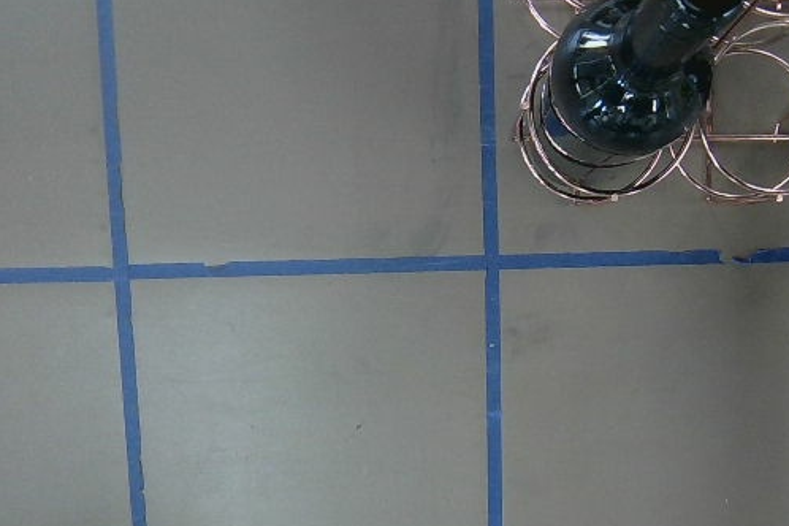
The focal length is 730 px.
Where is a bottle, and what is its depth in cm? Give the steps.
Position in the image: (628, 87)
Opposite edges: (573, 21), (710, 75)
Size in pixels = √((710 - 573)² + (75 - 21)²) = 147 px
Real size ≈ 6.3 cm
Distance = focal length × real size / size in pixels = 730 × 6.3 / 147 = 31.3 cm
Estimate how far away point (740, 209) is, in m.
0.487
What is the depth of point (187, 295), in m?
0.483
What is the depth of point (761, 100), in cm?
47.7
